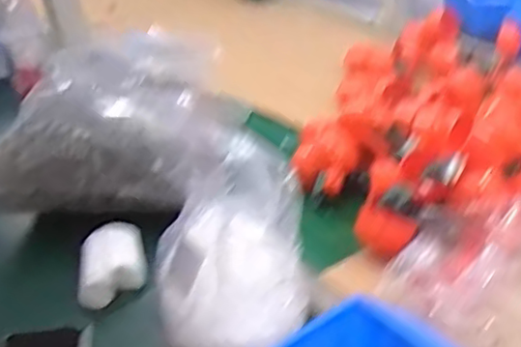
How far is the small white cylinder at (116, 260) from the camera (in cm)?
65.5
